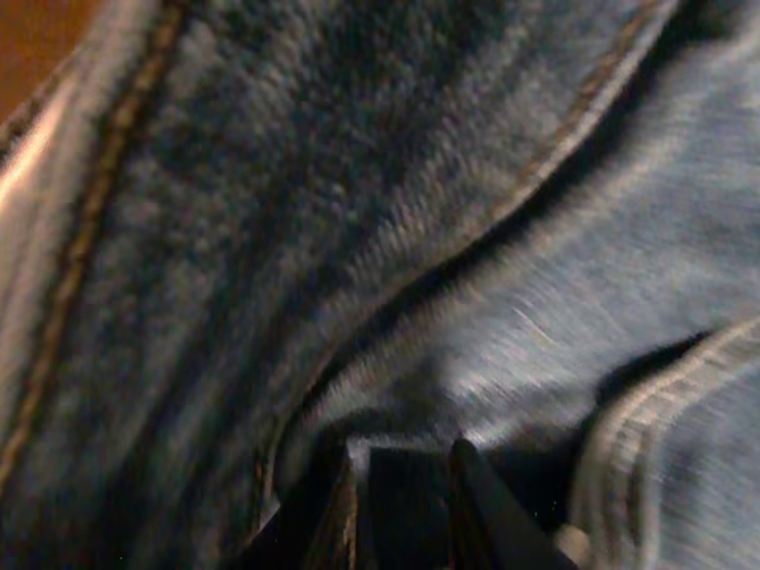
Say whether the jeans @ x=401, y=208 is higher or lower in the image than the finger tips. Higher.
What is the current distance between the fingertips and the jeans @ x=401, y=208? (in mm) 52 mm.
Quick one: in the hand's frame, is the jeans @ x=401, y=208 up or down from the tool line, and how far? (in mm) Up 40 mm.
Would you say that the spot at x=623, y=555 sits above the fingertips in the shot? No.
